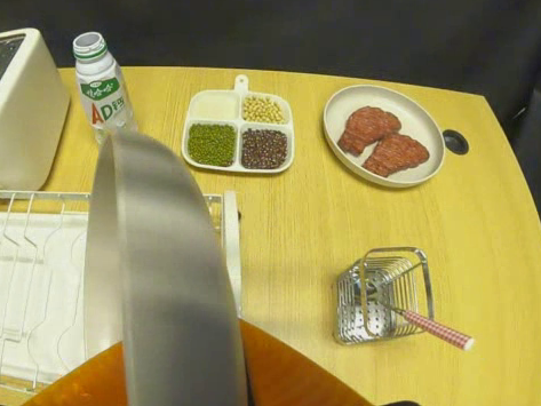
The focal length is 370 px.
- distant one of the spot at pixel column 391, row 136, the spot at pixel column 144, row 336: The spot at pixel column 391, row 136.
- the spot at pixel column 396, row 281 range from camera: 42.4 centimeters.
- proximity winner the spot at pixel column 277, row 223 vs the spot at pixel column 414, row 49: The spot at pixel column 277, row 223.
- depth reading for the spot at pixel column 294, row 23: 66.3 centimeters.
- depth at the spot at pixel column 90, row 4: 54.3 centimeters.
